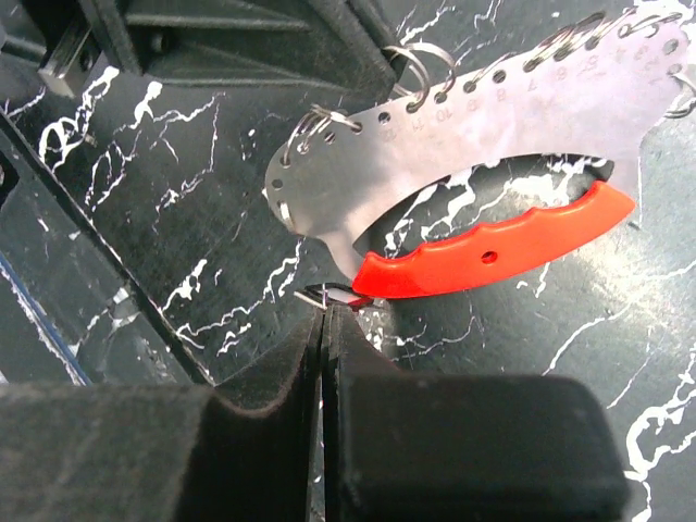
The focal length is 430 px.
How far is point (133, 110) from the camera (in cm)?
25.0
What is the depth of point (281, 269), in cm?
22.4
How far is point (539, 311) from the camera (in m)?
0.186
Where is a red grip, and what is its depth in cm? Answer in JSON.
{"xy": [489, 255], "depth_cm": 18.0}
